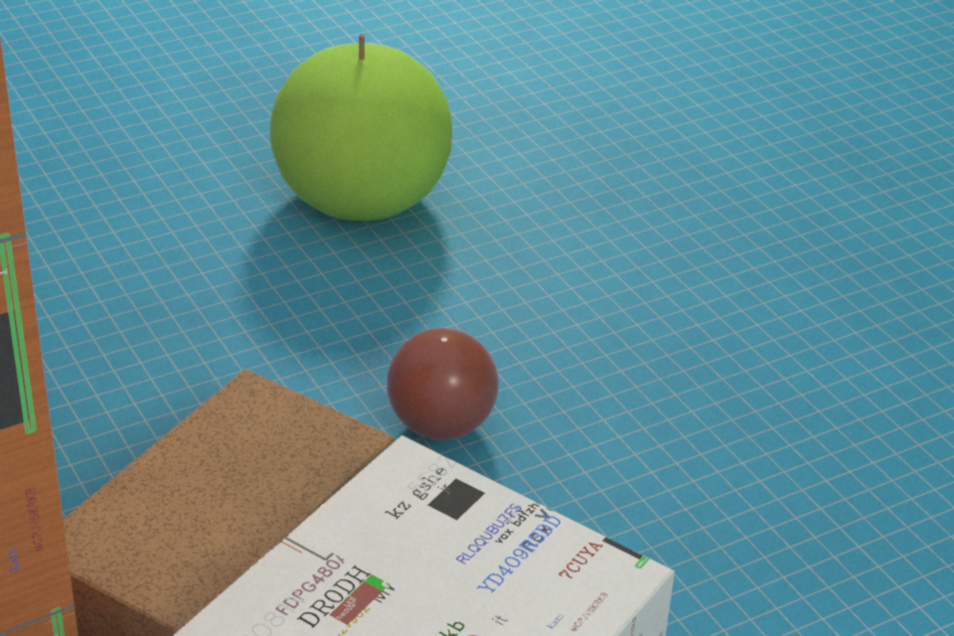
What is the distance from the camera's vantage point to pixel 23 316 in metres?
0.454

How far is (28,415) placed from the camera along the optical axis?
0.472 meters

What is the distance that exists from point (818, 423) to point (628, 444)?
0.072 m

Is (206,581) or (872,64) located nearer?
(206,581)

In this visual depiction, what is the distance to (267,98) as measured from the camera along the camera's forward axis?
2.813 feet

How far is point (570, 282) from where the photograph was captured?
29.68 inches

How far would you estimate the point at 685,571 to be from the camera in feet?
2.057

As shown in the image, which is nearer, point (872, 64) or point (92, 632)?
point (92, 632)

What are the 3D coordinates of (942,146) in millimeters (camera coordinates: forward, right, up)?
(847, 209, 77)

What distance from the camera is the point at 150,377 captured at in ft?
2.286

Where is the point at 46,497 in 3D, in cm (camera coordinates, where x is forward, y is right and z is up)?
(49.0, -11.2, -4.7)

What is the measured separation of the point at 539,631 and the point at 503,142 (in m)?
0.354

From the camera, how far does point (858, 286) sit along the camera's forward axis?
0.759 meters

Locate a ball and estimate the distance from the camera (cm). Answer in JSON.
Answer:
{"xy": [442, 384], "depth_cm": 64.9}

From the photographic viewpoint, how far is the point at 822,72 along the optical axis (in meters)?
0.897

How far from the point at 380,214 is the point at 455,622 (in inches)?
10.73

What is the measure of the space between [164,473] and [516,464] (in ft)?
0.424
